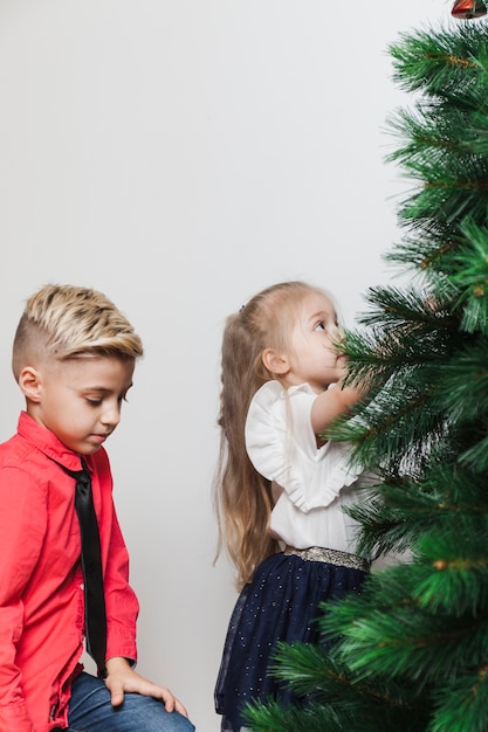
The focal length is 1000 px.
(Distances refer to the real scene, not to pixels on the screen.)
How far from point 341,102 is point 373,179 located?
189 millimetres

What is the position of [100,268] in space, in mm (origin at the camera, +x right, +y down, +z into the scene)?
(-357, -242, 2469)

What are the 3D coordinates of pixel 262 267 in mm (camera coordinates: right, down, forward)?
(42, -221, 2223)

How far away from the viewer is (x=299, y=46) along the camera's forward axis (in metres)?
2.20

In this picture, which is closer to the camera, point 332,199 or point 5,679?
point 5,679

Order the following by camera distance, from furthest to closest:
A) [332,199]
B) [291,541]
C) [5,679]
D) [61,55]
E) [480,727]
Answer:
[61,55] → [332,199] → [291,541] → [5,679] → [480,727]

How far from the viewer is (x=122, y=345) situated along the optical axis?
1461 mm

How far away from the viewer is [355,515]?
1186 mm

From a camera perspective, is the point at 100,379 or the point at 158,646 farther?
the point at 158,646

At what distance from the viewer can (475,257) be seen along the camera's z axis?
0.86m

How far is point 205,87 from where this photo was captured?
2.33m

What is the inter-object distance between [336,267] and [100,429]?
825mm

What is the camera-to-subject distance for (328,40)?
2152mm

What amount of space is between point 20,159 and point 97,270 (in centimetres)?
40

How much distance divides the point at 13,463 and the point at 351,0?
4.22ft

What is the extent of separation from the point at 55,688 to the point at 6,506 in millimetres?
264

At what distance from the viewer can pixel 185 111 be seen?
2.36 m

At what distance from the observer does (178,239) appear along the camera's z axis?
7.73 feet

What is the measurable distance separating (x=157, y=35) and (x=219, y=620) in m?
1.40

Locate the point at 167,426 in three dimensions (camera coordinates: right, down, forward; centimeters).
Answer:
(-18, 14, 237)

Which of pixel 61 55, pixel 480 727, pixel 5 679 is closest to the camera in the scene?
pixel 480 727

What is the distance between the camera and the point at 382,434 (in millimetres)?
1066
